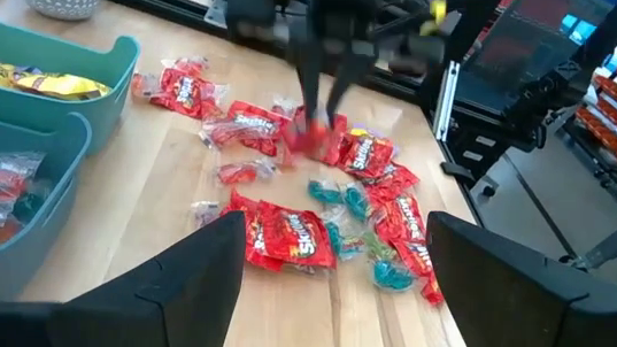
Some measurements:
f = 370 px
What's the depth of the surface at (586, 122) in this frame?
3355 mm

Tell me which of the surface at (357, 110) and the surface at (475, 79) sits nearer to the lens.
the surface at (357, 110)

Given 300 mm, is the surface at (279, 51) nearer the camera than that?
no

